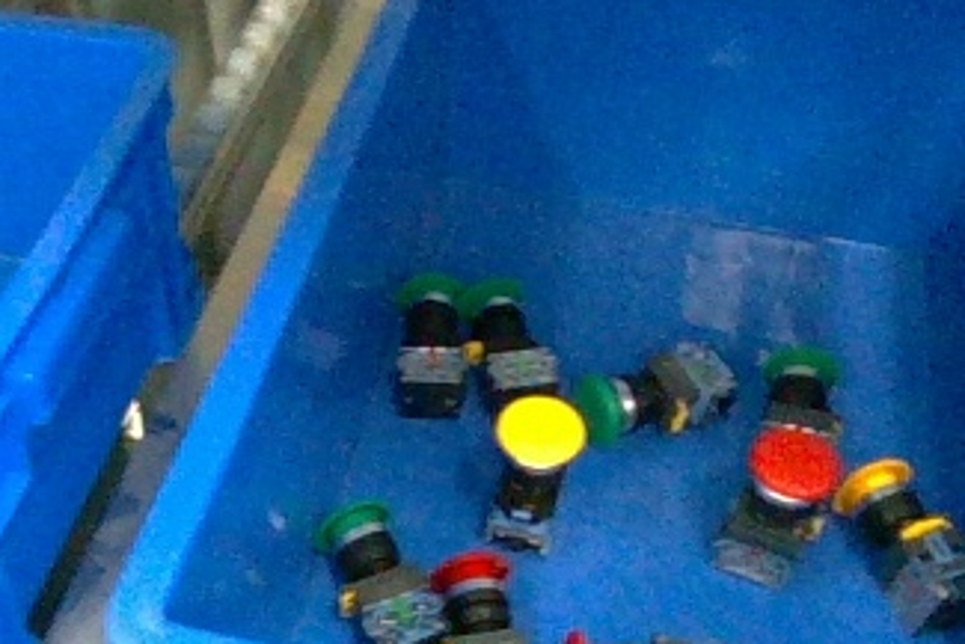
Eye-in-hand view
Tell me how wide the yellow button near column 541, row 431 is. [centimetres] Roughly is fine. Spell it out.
Four centimetres.
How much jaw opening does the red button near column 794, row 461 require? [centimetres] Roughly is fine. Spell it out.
Four centimetres.
